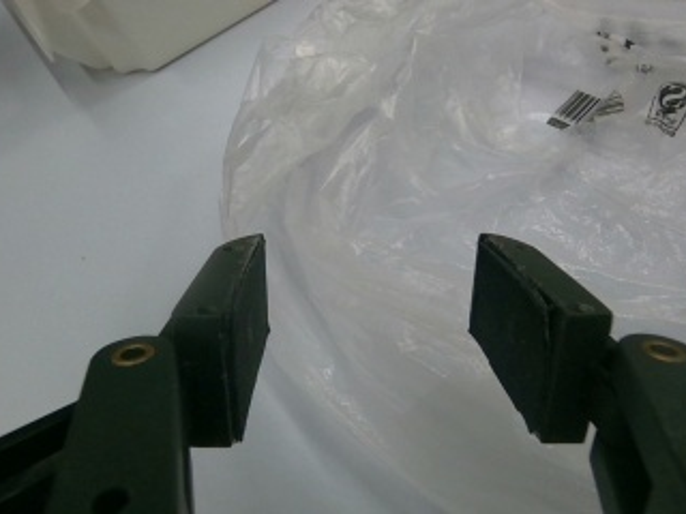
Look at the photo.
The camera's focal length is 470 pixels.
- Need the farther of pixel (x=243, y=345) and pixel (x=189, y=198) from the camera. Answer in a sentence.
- Of pixel (x=243, y=345) and pixel (x=189, y=198), the more distant from the viewpoint is pixel (x=189, y=198).
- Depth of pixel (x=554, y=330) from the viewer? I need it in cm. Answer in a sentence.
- The photo places pixel (x=554, y=330) at a depth of 7.5 cm.
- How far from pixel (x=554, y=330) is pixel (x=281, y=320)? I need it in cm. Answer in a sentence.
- Between pixel (x=281, y=320) and pixel (x=554, y=330), the distance is 12.5 cm.
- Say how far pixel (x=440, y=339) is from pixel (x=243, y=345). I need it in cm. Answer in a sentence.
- The distance of pixel (x=440, y=339) from pixel (x=243, y=345) is about 10.2 cm.
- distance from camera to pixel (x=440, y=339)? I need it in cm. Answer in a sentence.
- The distance from the camera to pixel (x=440, y=339) comes out to 16.8 cm.
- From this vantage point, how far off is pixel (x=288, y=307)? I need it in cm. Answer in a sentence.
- From the lens, pixel (x=288, y=307) is about 18.8 cm away.
